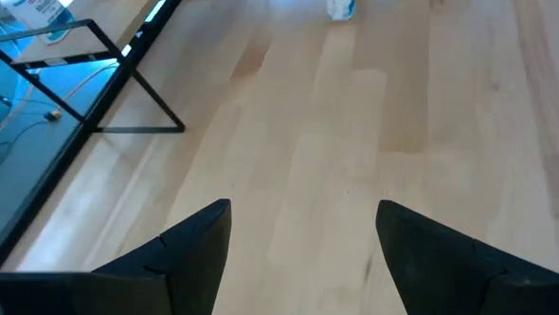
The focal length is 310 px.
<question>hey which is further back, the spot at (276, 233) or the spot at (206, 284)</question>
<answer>spot at (276, 233)</answer>
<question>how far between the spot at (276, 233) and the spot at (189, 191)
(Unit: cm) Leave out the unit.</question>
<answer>13.5</answer>
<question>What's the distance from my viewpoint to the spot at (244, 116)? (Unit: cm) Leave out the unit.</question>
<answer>43.0</answer>
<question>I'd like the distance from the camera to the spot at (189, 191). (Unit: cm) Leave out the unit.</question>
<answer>38.4</answer>
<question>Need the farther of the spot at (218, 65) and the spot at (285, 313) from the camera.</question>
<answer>spot at (218, 65)</answer>
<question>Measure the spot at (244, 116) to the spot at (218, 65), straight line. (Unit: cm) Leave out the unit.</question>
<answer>14.6</answer>
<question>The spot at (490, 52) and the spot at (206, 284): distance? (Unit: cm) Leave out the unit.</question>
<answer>41.3</answer>
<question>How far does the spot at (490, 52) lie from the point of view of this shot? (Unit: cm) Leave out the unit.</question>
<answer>35.8</answer>
